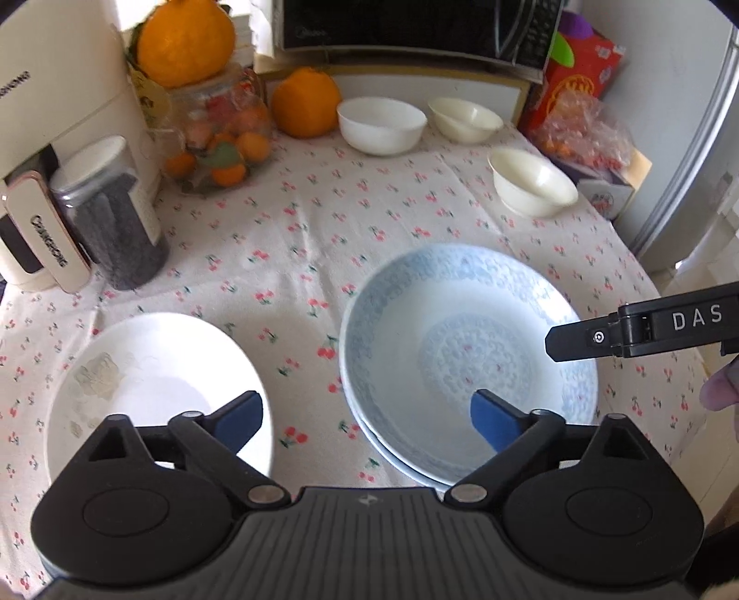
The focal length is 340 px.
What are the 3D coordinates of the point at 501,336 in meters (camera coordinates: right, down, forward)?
(0.099, 0.018, 0.243)

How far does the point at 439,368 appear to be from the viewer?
0.231 metres

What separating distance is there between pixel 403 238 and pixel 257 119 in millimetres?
218

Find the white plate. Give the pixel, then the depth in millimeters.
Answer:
(153, 369), 213 millimeters

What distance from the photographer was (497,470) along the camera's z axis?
0.067 m

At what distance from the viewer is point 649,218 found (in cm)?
65.7

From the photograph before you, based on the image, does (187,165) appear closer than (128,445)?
No

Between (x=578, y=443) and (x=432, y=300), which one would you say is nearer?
(x=578, y=443)

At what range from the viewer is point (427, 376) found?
0.748 ft

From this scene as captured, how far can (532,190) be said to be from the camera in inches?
15.33

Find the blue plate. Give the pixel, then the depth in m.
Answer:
(467, 351), 0.238 m

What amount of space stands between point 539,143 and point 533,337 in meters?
0.664

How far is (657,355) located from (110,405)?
1.626ft

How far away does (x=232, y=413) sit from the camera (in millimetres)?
111

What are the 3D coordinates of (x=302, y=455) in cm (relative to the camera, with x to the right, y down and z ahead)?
(-4.1, 8.9, 19.9)

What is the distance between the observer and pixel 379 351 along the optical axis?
0.757 ft

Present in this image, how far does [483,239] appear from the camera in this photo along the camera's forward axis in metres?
0.329

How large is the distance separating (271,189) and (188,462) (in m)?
0.321
